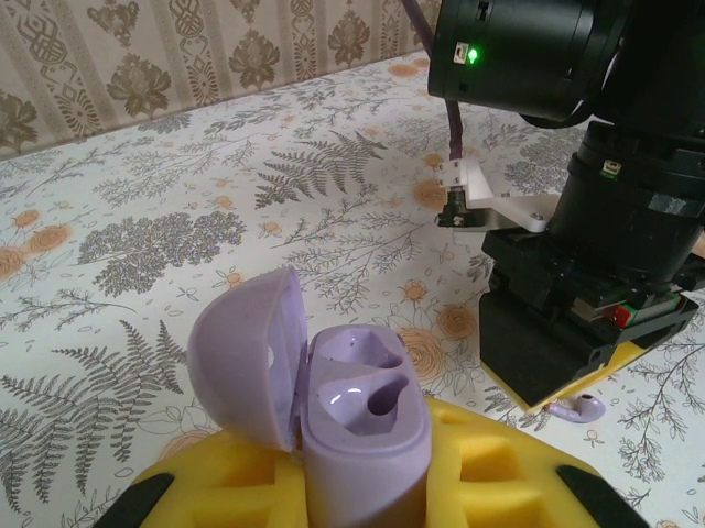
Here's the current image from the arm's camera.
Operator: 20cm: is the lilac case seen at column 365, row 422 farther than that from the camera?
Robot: Nope.
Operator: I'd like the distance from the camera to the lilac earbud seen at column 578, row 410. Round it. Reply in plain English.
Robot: Looks like 26cm.
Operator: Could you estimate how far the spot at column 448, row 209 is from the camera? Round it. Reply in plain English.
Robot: About 25cm.
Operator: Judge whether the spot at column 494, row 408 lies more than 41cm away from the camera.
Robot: Nope.
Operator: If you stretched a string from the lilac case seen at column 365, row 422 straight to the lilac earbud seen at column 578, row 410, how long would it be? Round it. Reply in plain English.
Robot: Estimated: 24cm.
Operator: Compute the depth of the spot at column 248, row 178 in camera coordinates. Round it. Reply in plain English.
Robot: Depth: 41cm.
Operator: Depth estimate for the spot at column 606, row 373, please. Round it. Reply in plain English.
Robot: Around 22cm.
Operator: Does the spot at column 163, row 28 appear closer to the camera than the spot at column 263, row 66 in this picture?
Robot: Yep.
